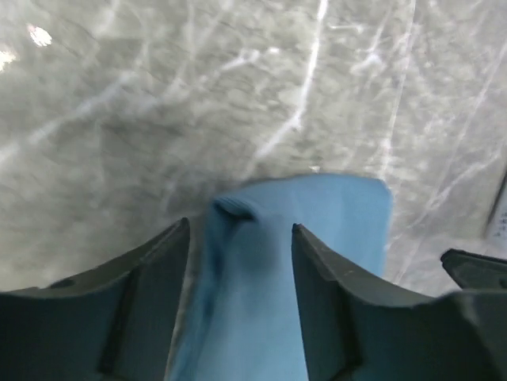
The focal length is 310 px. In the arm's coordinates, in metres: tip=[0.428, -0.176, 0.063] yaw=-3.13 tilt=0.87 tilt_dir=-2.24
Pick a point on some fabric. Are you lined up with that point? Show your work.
Fabric: pixel (242, 335)
Where the gripper would land if lowered vertically: (208, 213)
Error right in the image ~ 0.011 m
Error up in the image ~ -0.075 m
Image right, in the arm's axes = (cos(yaw), sin(yaw)) = (cos(-3.13), sin(-3.13)) = (-1.000, -0.012)
Image up, in the arm's axes = (-sin(yaw), cos(yaw)) = (0.012, -1.000)
Move = error right * image right + error up * image up = 0.011 * (-1.000, -0.012) + (-0.075) * (0.012, -1.000) = (-0.012, 0.075) m
Goal = tip + move = (0.428, -0.176) + (-0.012, 0.075) = (0.416, -0.101) m
Length of the move = sqrt((-0.012)**2 + 0.075**2) = 0.076 m
Lined up (within 0.02 m)? 0.076 >= 0.02, so no
